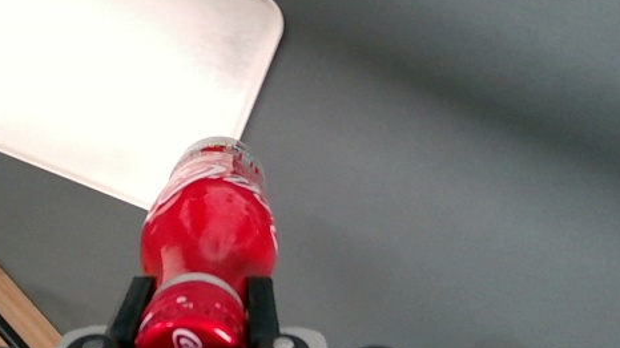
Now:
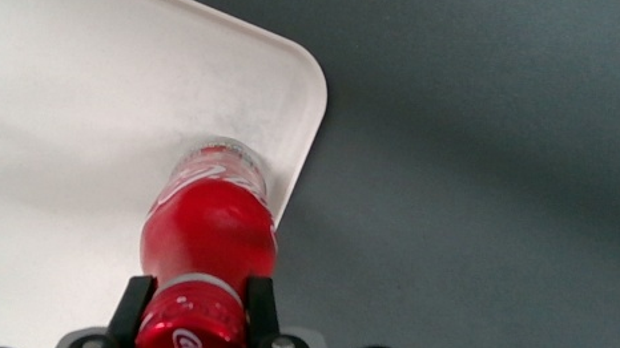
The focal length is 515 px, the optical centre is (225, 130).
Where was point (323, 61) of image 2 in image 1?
[282, 6]
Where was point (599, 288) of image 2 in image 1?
[441, 138]
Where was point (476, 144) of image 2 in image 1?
[368, 53]
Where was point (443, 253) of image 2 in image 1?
[350, 115]
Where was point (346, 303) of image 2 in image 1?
[294, 143]
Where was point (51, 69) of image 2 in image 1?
[131, 10]
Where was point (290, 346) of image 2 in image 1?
on the gripper
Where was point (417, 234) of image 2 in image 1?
[334, 104]
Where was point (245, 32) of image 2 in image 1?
out of view
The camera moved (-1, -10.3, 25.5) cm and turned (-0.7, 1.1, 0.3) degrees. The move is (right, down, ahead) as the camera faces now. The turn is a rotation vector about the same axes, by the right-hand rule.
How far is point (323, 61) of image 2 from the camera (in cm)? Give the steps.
Match in image 1: (282, 6)
Lens distortion: small
With the camera's turn undone = (282, 6) rotated by (0.7, -1.1, -0.3) degrees = (272, -1)
Disparity in y = -1 - 61 = -62 px
Pixels from centre = -1 - 130 = -131 px
Depth = (focal length · move down - pixels from centre · move ahead) / disparity = (515 · (-10.3) - (-131) · 25.5) / (-62) = (-5304.5 - (-3340.5)) / (-62) = -1964 / (-62) = 31.7 cm
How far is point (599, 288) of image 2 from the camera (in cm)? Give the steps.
Match in image 1: (441, 138)
Lens distortion: small
With the camera's turn undone = (441, 138) rotated by (0.7, -1.1, -0.3) degrees = (429, 131)
Disparity in x = 429 - 599 = -170 px
Pixels from centre = 429 - 225 = 204 px
Depth = (focal length · move right - pixels from centre · move ahead) / disparity = (515 · (-1) - 204 · 25.5) / (-170) = (-515 - 5202) / (-170) = -5717 / (-170) = 33.6 cm
